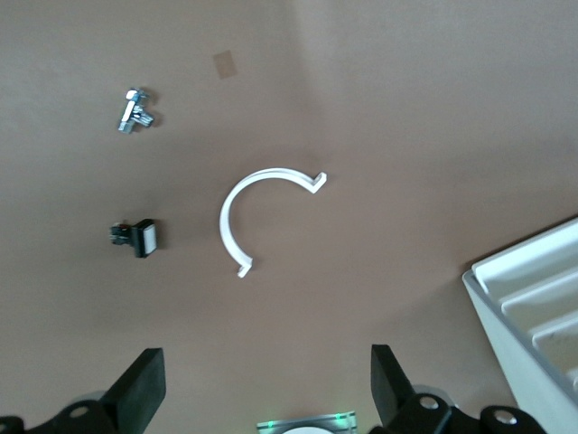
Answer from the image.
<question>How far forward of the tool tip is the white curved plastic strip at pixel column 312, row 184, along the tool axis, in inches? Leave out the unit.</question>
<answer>13</answer>
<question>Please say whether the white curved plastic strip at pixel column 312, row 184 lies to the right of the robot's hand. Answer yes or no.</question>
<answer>yes</answer>
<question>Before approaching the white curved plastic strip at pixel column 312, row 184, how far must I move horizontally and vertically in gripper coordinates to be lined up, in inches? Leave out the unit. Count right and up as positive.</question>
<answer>[1, 3]</answer>
